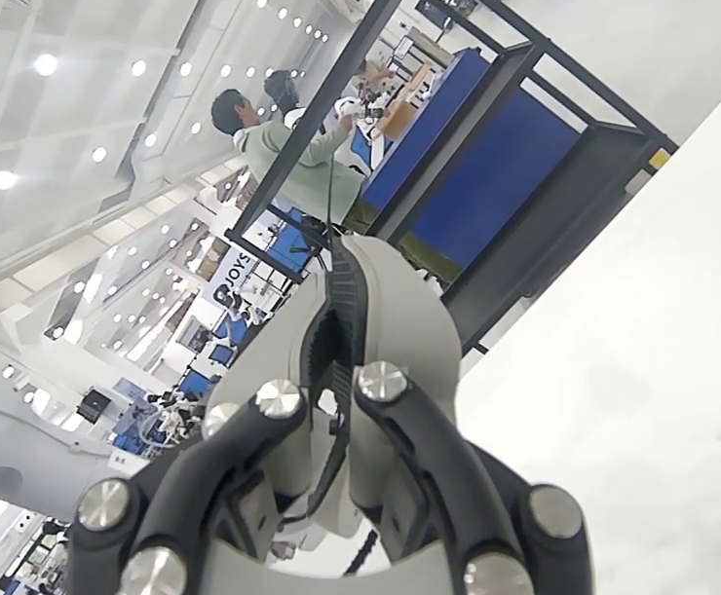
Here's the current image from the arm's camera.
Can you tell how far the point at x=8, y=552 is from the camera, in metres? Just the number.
3.81
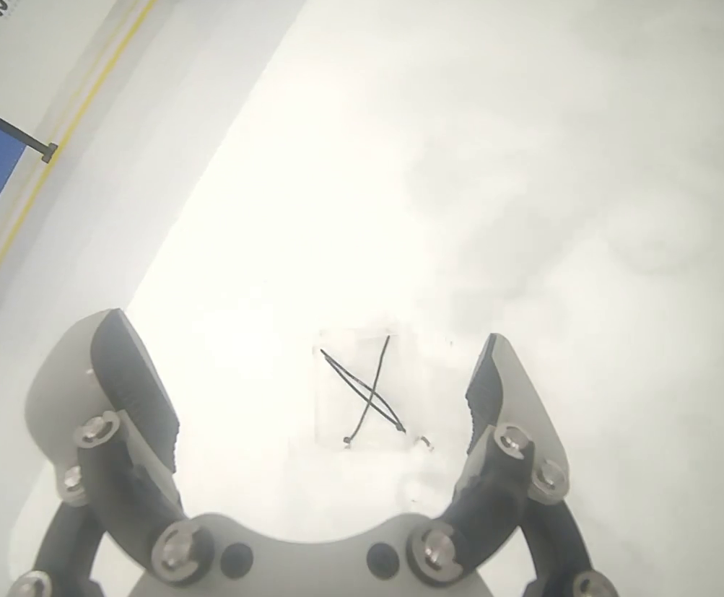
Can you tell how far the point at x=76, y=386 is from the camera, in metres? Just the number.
0.08
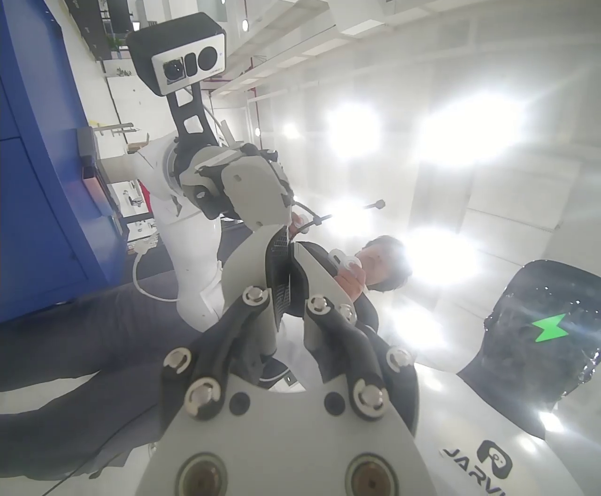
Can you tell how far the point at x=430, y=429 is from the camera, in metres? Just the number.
0.22
